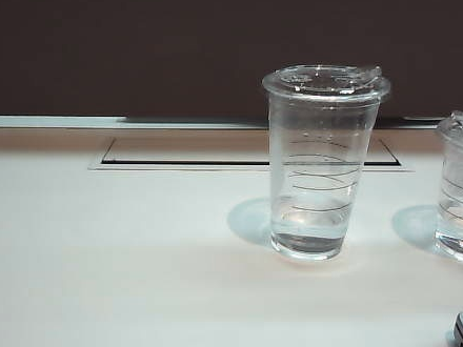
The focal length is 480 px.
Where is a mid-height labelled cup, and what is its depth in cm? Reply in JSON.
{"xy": [324, 105], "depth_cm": 33.5}
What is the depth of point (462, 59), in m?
0.632
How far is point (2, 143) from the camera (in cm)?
68.4
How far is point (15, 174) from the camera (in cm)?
58.8
